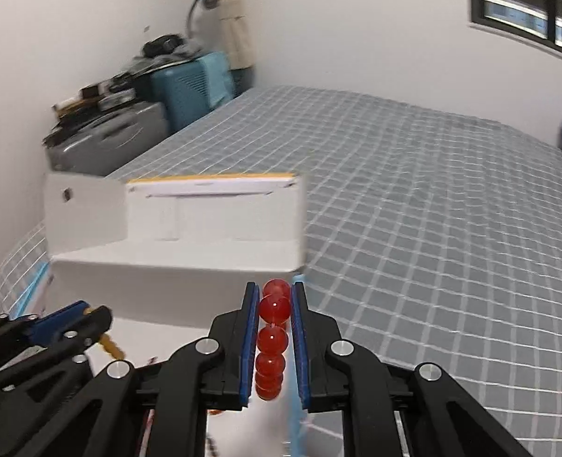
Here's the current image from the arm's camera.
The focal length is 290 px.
Prompt: Depth to the grey checked sheet at (433, 221), please. Use a full sentence.
Response: The grey checked sheet at (433, 221) appears at a camera distance of 0.528 m.

Prompt: The grey checked sheet at (433, 221) and the surface at (329, 403): distance? Use a full sentence.
Response: The vector from the grey checked sheet at (433, 221) to the surface at (329, 403) has a length of 0.557 m.

Prompt: How far away does the surface at (202, 356) sit from the point where this was shot? Use a full sentence.
Response: Relative to the camera, the surface at (202, 356) sits at a depth of 0.069 m.

